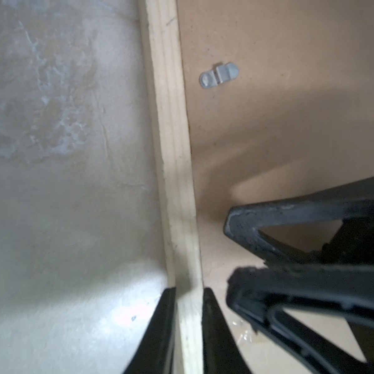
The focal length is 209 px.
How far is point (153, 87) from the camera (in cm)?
9.7
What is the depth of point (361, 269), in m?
0.064
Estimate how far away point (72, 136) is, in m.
0.103
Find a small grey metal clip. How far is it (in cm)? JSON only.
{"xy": [218, 75], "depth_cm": 12.2}
